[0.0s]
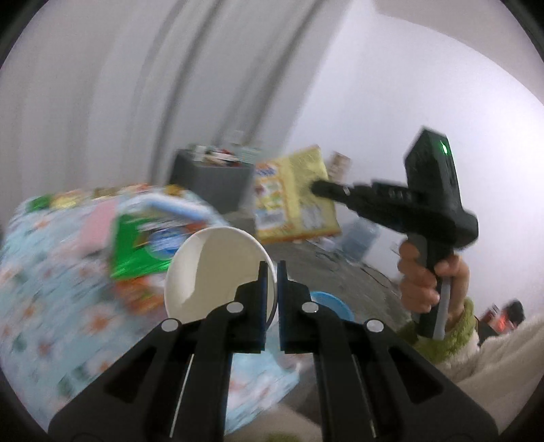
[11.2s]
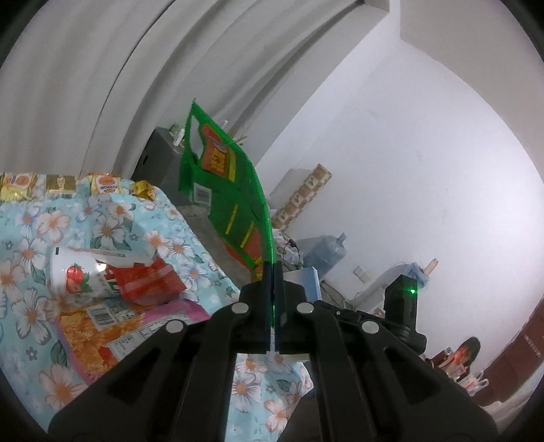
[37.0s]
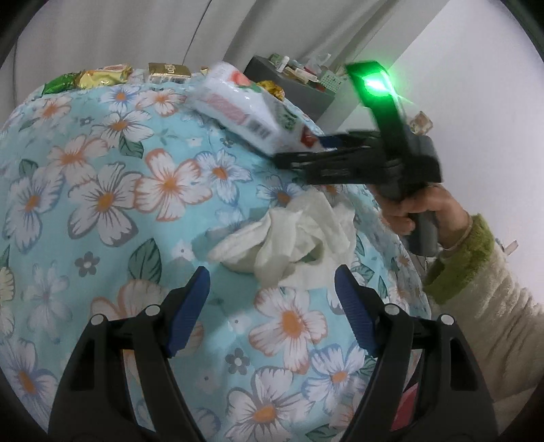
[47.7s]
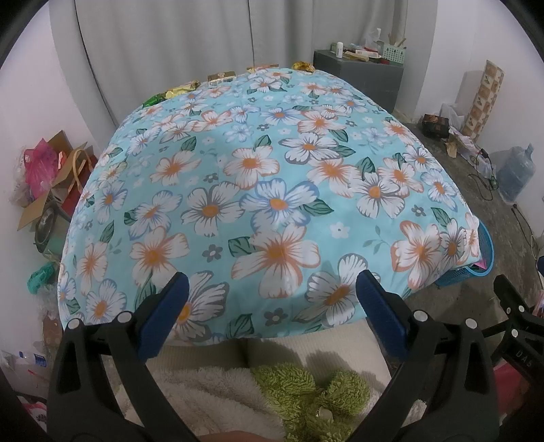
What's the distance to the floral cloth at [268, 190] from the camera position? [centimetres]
21.9 centimeters
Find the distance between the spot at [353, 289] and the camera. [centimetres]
15.8 centimeters
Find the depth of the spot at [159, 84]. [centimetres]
87.0 centimeters
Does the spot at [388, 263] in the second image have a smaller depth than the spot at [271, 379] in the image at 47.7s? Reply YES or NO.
NO
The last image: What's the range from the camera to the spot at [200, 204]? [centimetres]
21.4 centimeters
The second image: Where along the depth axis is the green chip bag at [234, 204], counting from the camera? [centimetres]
15.4 centimeters
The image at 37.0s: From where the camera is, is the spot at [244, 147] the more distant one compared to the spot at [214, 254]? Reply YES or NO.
YES
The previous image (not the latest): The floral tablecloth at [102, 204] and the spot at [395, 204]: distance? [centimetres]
25.6 centimeters
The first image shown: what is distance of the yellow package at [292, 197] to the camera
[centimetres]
22.5 centimeters
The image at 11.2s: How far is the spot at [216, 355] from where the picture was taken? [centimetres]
5.3 centimeters
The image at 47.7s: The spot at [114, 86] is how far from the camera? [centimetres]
74.5 centimeters
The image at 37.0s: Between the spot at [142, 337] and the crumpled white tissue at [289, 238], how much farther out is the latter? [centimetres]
9.6 centimeters
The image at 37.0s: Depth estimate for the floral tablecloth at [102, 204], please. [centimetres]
11.7 centimeters
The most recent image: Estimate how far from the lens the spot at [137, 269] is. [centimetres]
17.4 centimeters
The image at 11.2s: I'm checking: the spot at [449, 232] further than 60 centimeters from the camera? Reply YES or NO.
YES
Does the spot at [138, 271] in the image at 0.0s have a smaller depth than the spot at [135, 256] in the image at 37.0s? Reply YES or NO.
NO
